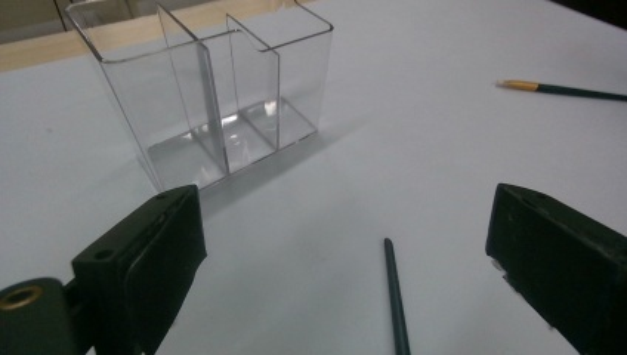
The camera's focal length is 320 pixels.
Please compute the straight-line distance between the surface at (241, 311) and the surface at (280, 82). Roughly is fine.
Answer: 5 inches
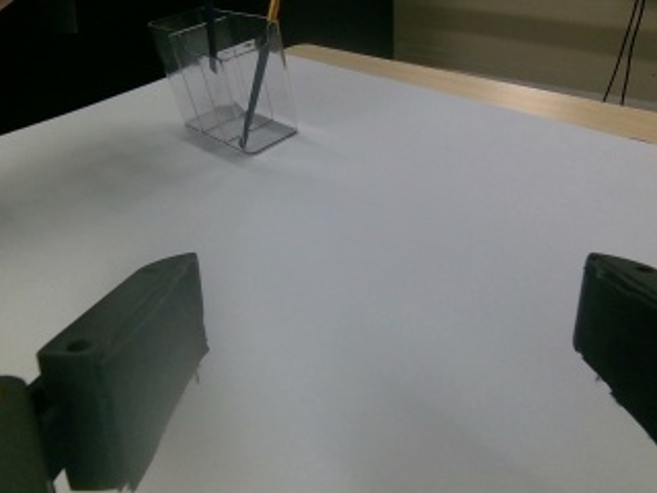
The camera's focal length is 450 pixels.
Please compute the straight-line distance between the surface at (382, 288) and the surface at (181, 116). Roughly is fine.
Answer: 13 inches
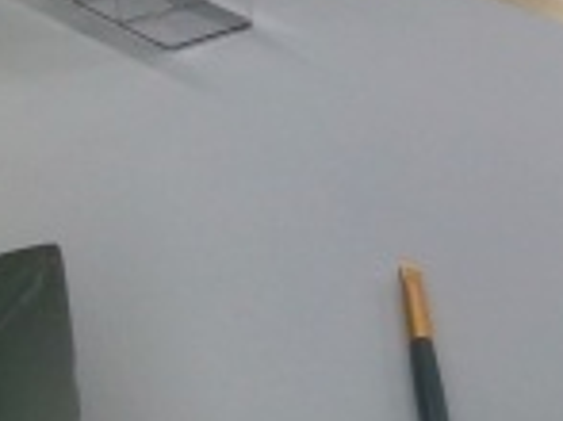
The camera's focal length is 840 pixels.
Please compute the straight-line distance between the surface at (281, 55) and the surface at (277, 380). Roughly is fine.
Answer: 9 inches
